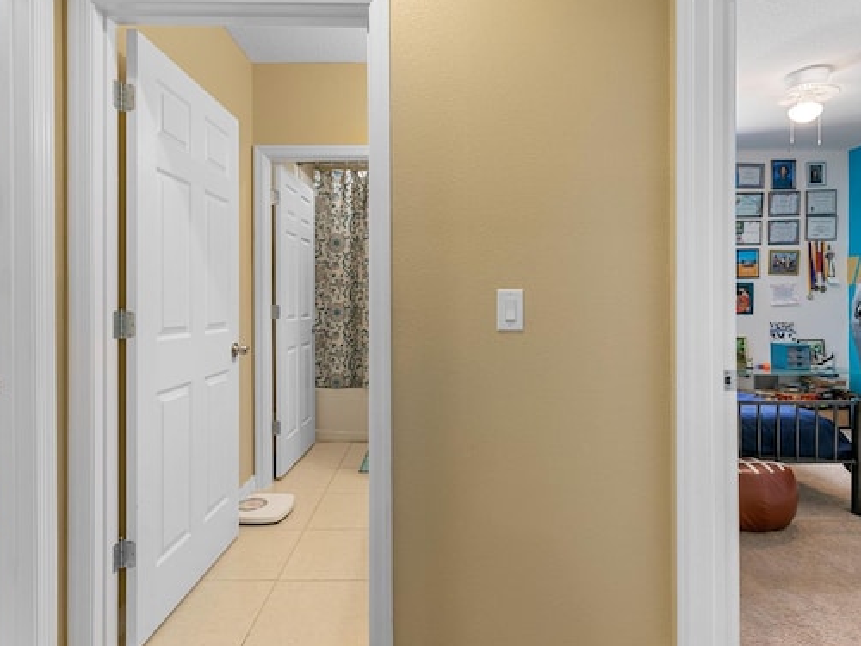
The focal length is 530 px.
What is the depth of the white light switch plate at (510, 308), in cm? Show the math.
Opposite edges: (510, 289), (510, 332)
True size: about 12.8 cm
Apparent size = 332 - 289 = 43 px
Depth = focal length * true size / apparent size = 530 * 12.8 / 43 = 157.8 cm
